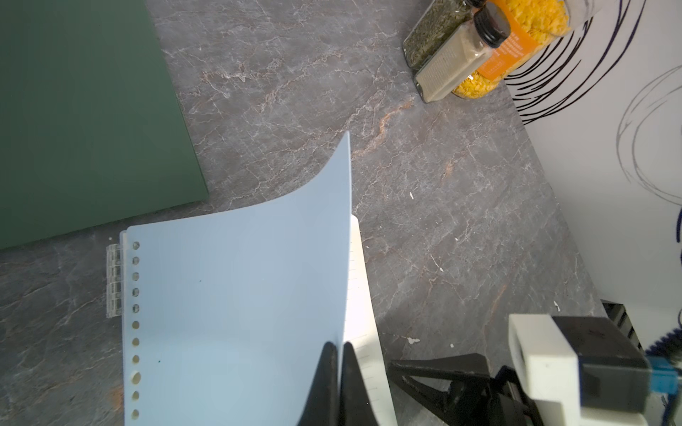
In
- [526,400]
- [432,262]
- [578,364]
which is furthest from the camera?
[432,262]

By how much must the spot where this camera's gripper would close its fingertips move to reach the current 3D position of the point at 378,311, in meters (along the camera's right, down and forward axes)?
(0.039, 0.039, 0.143)

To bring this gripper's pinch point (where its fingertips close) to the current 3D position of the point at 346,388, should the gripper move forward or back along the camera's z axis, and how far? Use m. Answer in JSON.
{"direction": "back", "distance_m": 0.026}

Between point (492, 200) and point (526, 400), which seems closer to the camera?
point (526, 400)

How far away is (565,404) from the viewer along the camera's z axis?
0.120 meters

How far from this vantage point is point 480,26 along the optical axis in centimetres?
25.8

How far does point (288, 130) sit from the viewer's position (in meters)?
0.240

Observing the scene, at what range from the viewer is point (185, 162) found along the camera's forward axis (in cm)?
19.3

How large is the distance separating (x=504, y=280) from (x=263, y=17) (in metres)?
0.428

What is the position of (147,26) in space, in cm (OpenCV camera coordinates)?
(-16.3, -15.0, 20.3)

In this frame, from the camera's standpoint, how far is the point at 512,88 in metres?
0.509

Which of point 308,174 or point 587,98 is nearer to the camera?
point 308,174

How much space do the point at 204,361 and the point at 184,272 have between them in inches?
2.28

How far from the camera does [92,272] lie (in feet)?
0.513

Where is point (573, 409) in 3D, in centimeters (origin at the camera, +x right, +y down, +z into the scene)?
(11.7, 9.1, 11.9)

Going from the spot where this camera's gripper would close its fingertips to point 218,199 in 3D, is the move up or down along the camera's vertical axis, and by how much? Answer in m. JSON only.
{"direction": "up", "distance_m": 0.063}

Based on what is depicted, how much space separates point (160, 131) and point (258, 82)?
0.099 metres

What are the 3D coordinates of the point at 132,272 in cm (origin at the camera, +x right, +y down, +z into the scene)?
(-14.1, 3.6, 16.3)

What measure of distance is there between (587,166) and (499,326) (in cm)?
36.4

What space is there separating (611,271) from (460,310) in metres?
0.411

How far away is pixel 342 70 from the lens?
0.288 metres

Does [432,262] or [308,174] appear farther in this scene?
[432,262]

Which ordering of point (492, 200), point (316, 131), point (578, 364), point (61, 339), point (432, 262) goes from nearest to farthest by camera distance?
point (578, 364)
point (61, 339)
point (316, 131)
point (432, 262)
point (492, 200)

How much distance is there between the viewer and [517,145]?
42.8 cm

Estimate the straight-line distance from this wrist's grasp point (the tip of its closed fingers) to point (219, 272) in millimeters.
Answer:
113

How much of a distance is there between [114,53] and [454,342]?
16.03 inches

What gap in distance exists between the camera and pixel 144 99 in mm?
190
